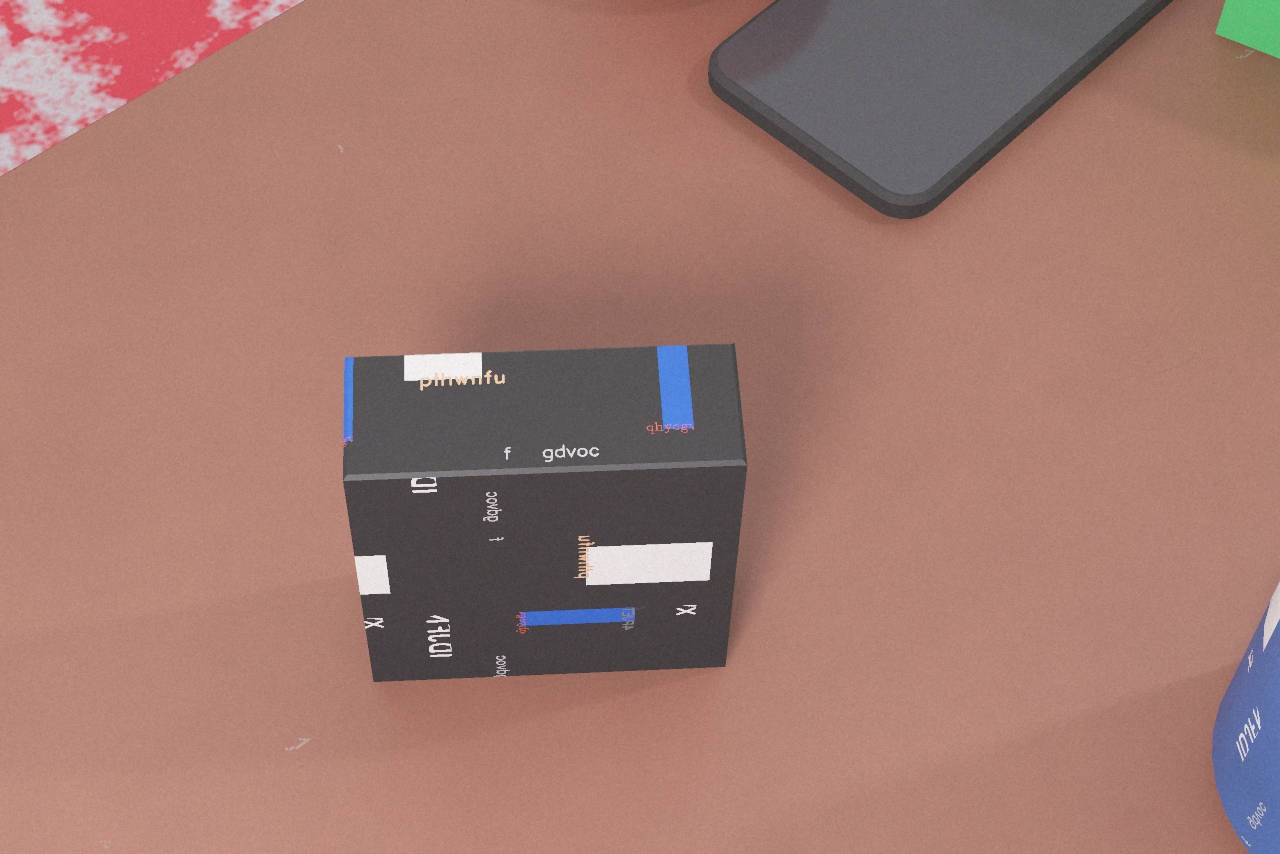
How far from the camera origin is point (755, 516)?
0.52m

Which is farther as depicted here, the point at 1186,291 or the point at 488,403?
the point at 1186,291

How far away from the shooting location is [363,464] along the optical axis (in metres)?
0.43

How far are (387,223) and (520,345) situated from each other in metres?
0.05

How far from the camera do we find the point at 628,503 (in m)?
0.44

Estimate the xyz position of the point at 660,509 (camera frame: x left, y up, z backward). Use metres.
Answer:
(-0.004, -0.016, -0.447)

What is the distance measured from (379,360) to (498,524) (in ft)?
0.13

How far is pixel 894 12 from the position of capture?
0.60 m

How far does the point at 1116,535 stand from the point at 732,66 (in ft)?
0.51

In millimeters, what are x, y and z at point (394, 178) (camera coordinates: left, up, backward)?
(60, 61, -575)

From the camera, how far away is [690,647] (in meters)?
0.49

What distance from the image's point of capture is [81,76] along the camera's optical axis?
1587mm

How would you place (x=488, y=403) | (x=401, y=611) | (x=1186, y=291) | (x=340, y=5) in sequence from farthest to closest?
(x=340, y=5) → (x=1186, y=291) → (x=401, y=611) → (x=488, y=403)

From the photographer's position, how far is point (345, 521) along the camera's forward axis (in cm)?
52.0

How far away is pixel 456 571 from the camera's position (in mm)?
461

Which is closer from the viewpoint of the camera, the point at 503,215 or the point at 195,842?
the point at 195,842
